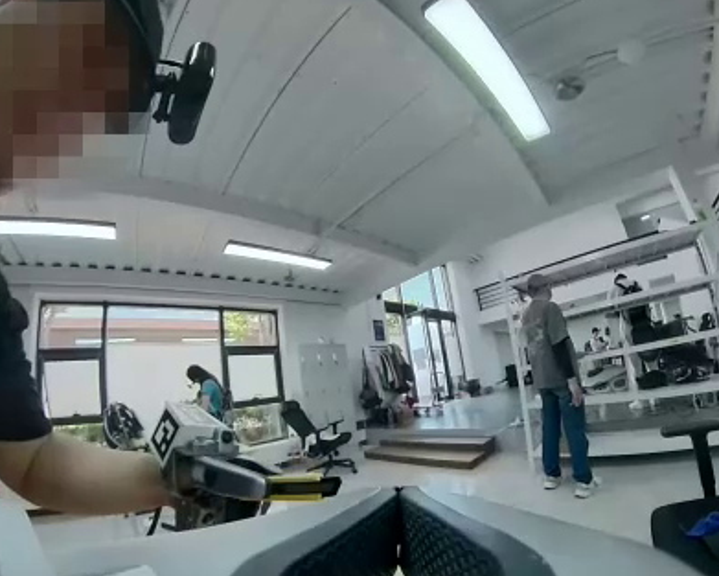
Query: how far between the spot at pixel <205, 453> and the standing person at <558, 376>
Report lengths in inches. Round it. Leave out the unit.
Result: 83
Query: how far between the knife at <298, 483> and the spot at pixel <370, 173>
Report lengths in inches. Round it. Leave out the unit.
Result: 103
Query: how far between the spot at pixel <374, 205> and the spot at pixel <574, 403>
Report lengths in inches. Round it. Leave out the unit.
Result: 102
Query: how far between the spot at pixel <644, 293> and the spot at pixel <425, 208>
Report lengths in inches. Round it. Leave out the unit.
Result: 91
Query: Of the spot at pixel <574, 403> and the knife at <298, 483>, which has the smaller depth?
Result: knife at <298, 483>
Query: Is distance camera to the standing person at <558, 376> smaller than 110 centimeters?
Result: no
